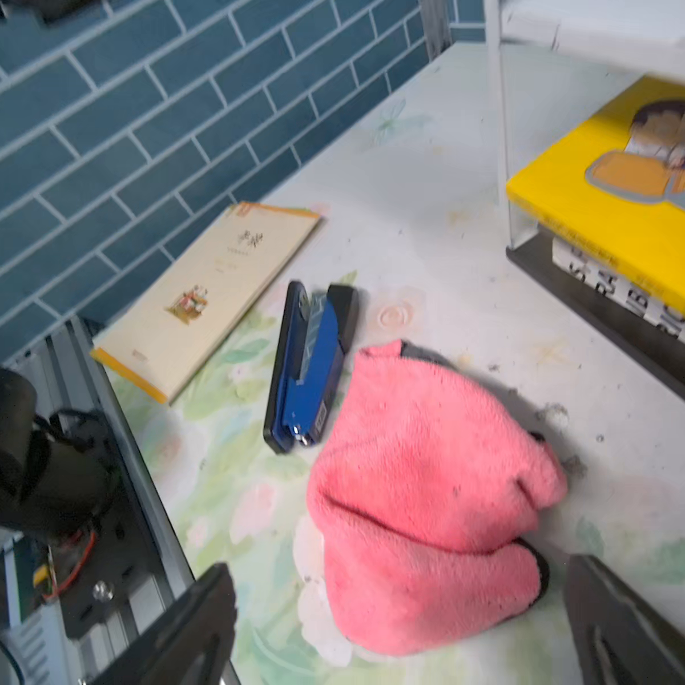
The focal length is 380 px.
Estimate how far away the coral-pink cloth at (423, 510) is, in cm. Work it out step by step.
Actual size ≈ 12.8 cm
Opposite edges: (313, 467), (529, 552)
Size in pixels = √((529 - 313)² + (552 - 467)²) = 232 px
Depth = focal length · actual size / size in pixels = 380 · 12.8 / 232 = 21.0 cm
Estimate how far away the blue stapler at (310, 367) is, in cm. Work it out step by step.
Actual size ≈ 12.4 cm
Opposite edges: (298, 441), (323, 296)
Size in pixels = √((323 - 298)² + (441 - 296)²) = 147 px
Depth = focal length · actual size / size in pixels = 380 · 12.4 / 147 = 32.1 cm
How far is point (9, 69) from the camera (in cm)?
39.5
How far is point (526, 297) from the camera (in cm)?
32.6
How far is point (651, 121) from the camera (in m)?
0.252
